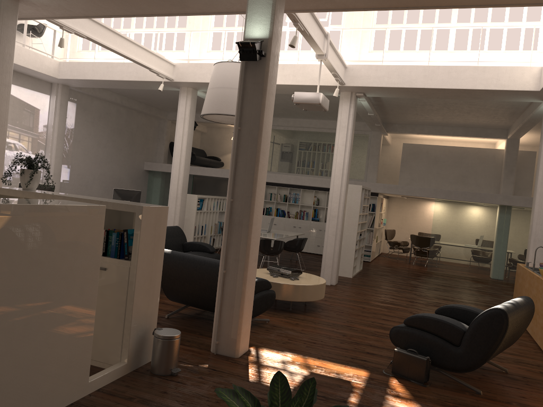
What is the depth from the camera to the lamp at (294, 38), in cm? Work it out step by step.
Opposite edges: (297, 30), (291, 48)
Physical span across the line of sight ≈ 30.6 cm
Span in the image = √((297 − 291)² + (48 − 30)²) = 19 px
Focal length ≈ 470 px
Depth = focal length × physical span ÷ span in the image = 470 × 30.6 ÷ 19 = 756.9 cm
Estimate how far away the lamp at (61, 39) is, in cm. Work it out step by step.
Opposite edges: (62, 29), (61, 48)
Physical span across the line of sight ≈ 37.5 cm
Span in the image = √((62 − 61)² + (48 − 29)²) = 19 px
Depth = focal length × physical span ÷ span in the image = 470 × 37.5 ÷ 19 = 927.6 cm
